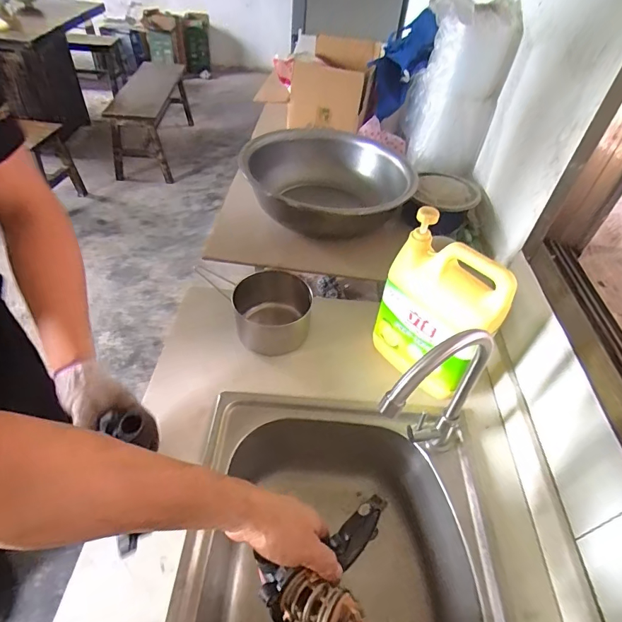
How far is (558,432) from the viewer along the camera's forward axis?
570 millimetres

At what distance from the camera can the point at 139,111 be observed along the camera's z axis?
243.8cm

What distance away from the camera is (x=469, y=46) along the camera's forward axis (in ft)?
2.856

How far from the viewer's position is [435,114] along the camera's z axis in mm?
961

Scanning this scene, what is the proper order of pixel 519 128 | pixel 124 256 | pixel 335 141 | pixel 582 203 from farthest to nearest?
pixel 124 256 > pixel 335 141 > pixel 519 128 > pixel 582 203

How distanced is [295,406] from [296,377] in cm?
5.5

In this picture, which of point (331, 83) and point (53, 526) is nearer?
point (53, 526)

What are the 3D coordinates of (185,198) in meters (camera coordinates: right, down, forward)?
(-0.790, -0.705, 2.593)

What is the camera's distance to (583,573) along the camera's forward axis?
0.494 m

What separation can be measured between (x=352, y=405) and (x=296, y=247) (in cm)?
43.5

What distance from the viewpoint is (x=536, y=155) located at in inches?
30.20

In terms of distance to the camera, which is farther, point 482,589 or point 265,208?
point 265,208

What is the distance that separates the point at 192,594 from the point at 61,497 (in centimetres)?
27.4

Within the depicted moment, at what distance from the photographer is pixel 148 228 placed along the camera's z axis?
2.305m

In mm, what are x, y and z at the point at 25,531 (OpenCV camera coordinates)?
(-206, 159, 298)

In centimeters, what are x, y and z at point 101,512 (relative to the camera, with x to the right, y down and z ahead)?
(-16.3, 15.6, 32.1)

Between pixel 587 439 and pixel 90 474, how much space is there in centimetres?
55.4

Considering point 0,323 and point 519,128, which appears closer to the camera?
point 0,323

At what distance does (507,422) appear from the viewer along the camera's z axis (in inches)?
26.17

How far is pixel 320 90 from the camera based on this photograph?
1.077 meters

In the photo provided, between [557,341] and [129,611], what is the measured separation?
2.140 feet

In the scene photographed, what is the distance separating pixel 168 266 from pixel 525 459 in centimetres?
187.0

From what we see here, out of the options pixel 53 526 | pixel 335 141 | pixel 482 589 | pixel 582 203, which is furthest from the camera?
pixel 335 141
